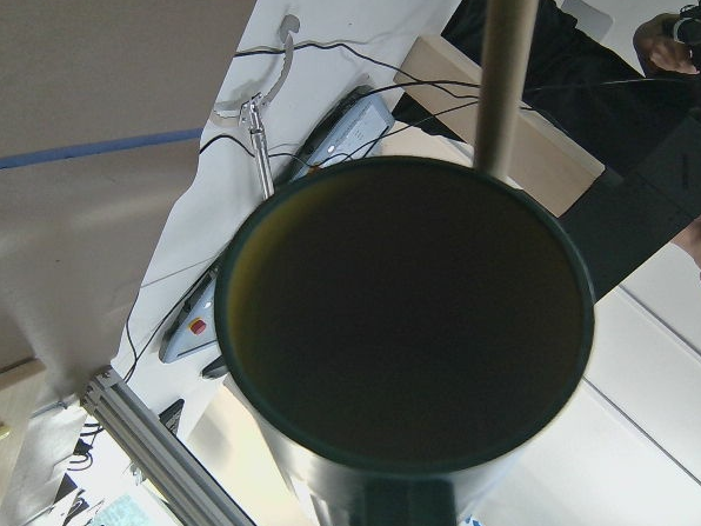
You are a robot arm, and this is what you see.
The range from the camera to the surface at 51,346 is 55.5 centimetres.
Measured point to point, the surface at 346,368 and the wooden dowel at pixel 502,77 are 9.8 centimetres apart.
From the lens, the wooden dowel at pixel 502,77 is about 11.8 centimetres away.
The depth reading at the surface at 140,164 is 45.8 centimetres.
